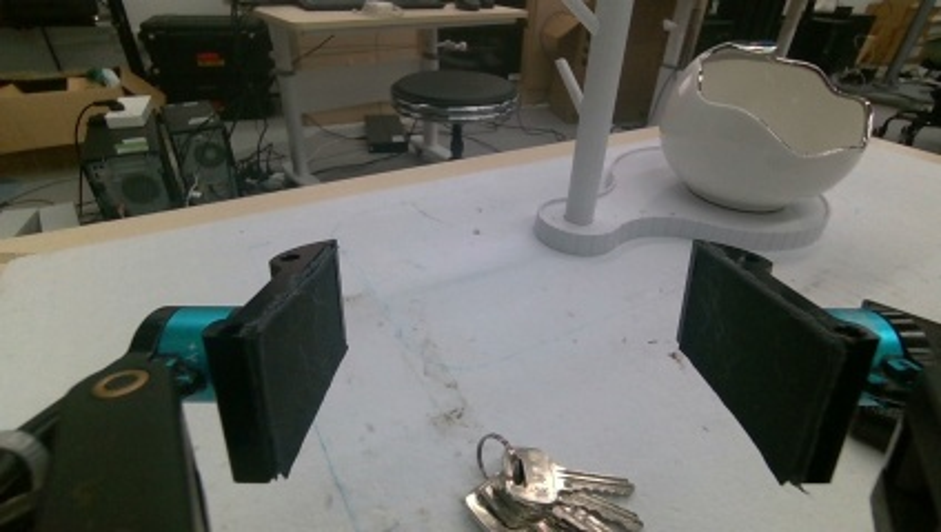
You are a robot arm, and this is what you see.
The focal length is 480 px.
- Would turning the camera right swing it away from or toward the white bowl seen at 766,131?
- toward
- Moving sideways at a steady speed, the white bowl seen at 766,131 would exit the picture quickest by heading which way, right or left?
- right
